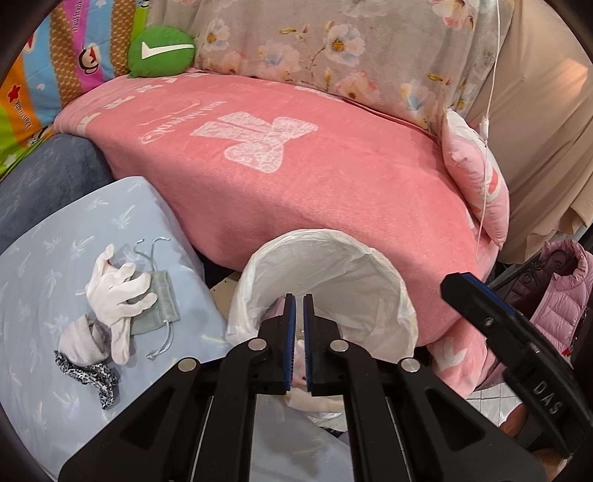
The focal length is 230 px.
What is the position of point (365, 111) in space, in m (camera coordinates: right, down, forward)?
(0.237, -0.485, 0.723)

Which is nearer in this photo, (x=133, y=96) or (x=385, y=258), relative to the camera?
(x=385, y=258)

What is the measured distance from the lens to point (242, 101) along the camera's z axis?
0.56 metres

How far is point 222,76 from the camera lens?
0.73 m

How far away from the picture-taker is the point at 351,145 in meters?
0.51

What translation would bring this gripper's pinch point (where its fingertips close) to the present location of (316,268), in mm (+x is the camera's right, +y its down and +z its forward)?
(25, 11, 262)

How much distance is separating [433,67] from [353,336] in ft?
2.95

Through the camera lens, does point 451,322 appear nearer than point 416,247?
No

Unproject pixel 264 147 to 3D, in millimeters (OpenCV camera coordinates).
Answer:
(-71, -183, 410)

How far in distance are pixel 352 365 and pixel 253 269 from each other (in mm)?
217

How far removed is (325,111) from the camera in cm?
61.9

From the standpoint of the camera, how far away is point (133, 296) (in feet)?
0.70

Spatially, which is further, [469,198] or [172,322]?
[469,198]

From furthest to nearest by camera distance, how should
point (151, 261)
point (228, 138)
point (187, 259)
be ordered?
point (228, 138) > point (187, 259) > point (151, 261)

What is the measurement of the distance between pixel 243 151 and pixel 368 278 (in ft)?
1.02

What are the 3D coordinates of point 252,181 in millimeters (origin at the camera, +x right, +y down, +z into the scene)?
(-79, -98, 349)

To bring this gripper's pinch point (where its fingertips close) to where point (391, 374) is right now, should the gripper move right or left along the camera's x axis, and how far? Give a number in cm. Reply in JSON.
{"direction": "right", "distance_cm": 3.4}

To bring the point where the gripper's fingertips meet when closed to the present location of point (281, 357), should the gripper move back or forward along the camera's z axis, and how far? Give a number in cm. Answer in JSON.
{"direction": "back", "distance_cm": 5.4}

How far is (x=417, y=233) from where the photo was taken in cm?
36.5

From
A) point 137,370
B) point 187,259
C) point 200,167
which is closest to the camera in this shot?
point 137,370

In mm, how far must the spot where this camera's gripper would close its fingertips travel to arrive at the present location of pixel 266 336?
43

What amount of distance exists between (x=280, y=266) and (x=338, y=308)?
6.49 inches

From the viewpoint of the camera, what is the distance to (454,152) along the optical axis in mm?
445

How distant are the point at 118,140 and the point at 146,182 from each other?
0.19m

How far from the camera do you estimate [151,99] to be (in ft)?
1.62

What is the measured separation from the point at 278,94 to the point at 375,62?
0.38 meters

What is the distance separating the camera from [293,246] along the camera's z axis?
1.102 feet
